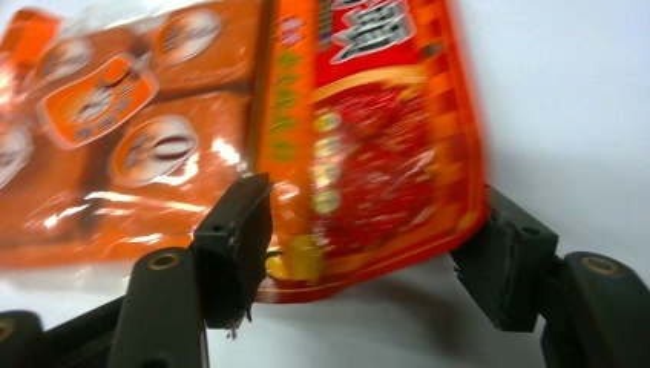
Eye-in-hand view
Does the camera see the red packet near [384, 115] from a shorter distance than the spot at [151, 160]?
Yes.
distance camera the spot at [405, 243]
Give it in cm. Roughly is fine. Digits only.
9
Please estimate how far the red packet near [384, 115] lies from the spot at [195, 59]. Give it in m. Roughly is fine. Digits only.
0.12
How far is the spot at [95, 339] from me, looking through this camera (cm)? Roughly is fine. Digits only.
6
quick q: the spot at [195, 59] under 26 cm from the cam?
Yes.
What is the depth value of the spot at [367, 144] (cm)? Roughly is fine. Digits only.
13
